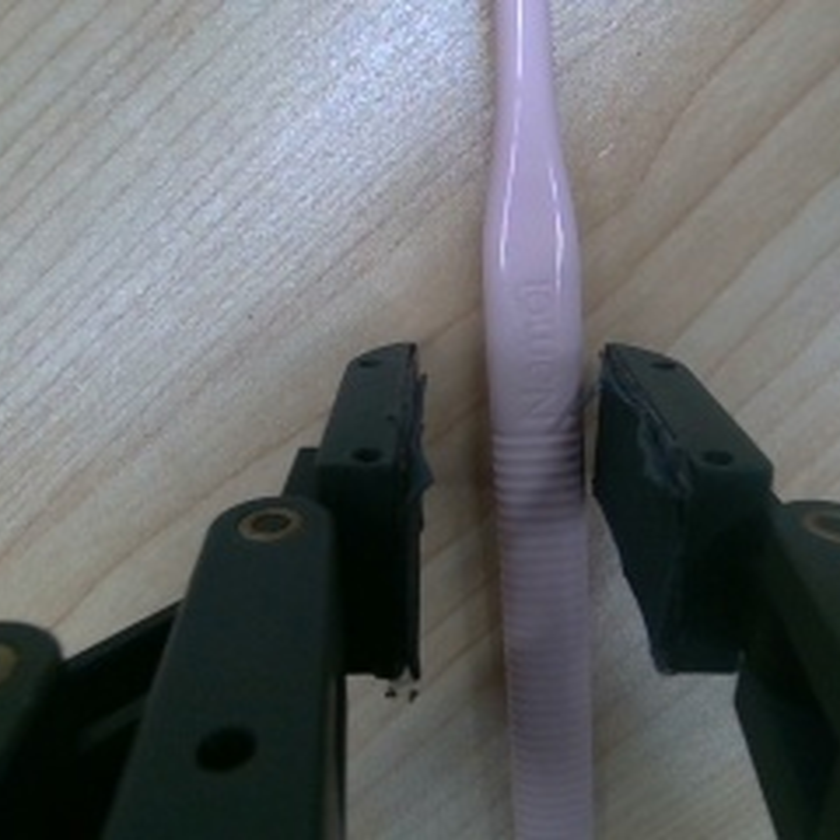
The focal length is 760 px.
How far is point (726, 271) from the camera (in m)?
0.109
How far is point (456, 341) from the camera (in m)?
0.110
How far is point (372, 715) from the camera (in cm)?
12.2
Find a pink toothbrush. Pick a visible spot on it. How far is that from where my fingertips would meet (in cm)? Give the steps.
Where the fingertips would meet: at (530, 463), depth ≈ 11.2 cm
Pink toothbrush: at (533, 435), depth ≈ 9.5 cm
Ahead = object depth - fingertip depth = 9.5 - 11.2 = -1.7 cm
Right of the fingertips ≈ -0.1 cm
Down from the fingertips ≈ -0.4 cm
Distance = sqrt(ahead^2 + right^2 + down^2) = sqrt((-1.7)^2 + (-0.1)^2 + (-0.4)^2) = 1.7 cm
